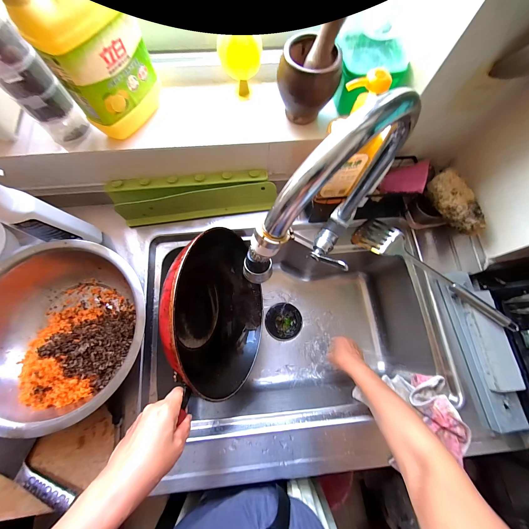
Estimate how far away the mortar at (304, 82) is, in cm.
42.1
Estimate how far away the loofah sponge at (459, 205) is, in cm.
48.5
